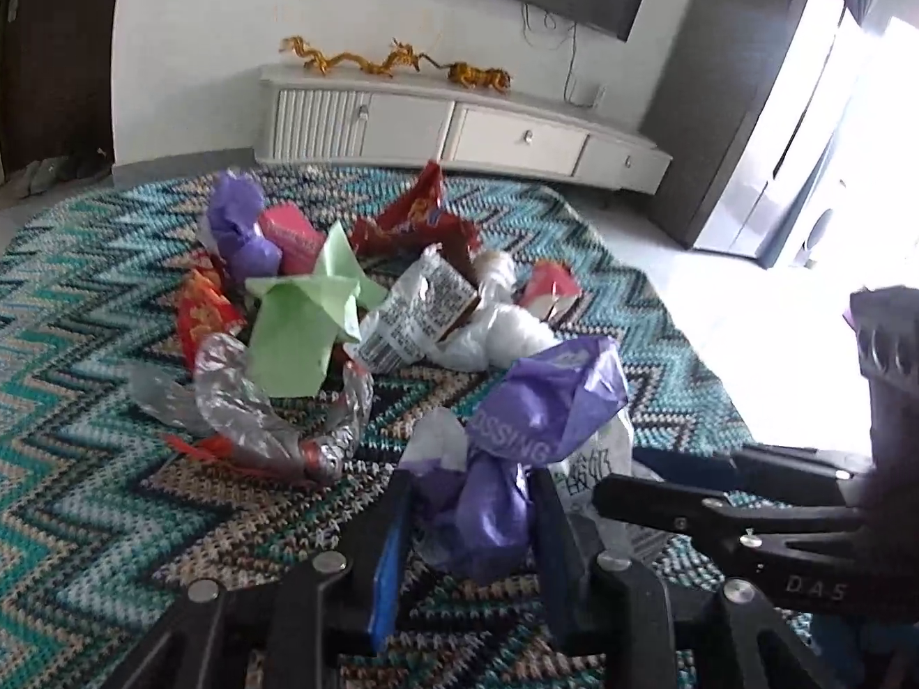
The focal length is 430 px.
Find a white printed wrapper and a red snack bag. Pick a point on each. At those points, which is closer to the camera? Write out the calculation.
White printed wrapper: at (429, 297), depth ≈ 23.1 cm
Red snack bag: at (204, 313), depth ≈ 19.1 cm
Depths: 19.1 < 23.1
Closer to the camera: red snack bag
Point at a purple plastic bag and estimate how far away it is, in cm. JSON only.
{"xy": [235, 206], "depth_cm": 19.3}
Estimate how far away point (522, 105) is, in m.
1.346
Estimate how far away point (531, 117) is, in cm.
138.4
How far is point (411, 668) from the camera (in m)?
0.127
